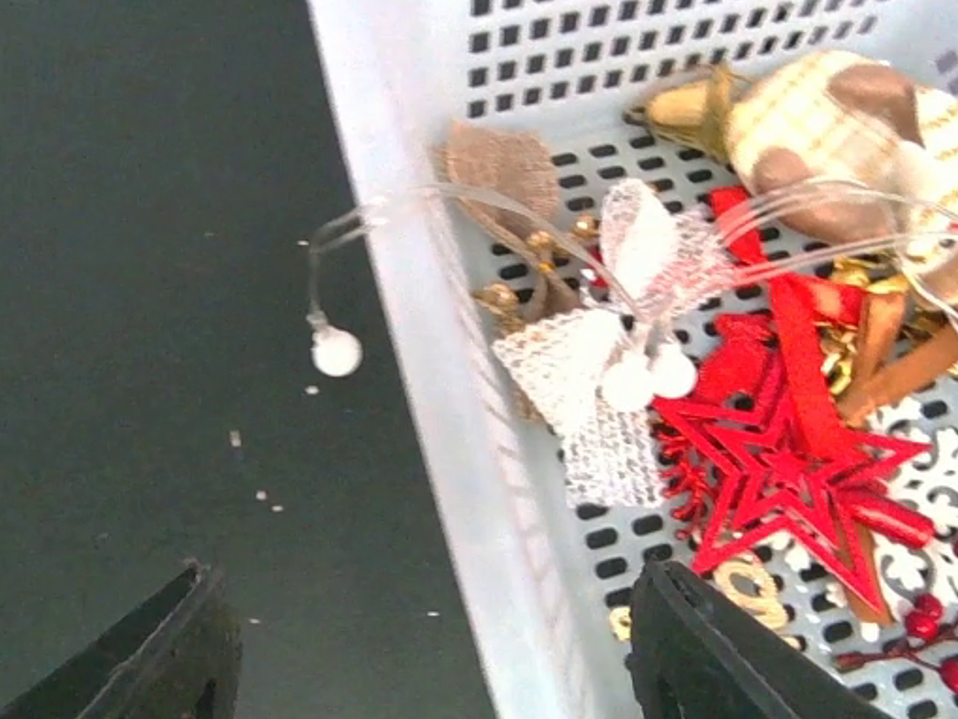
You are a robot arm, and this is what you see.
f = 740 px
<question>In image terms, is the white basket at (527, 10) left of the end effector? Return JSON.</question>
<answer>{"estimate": false}</answer>
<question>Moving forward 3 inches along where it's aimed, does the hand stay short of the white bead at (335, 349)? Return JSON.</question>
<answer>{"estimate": true}</answer>
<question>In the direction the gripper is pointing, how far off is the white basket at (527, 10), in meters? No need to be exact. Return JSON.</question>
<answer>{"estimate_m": 0.18}</answer>
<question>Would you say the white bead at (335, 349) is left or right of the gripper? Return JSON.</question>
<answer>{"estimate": "left"}</answer>
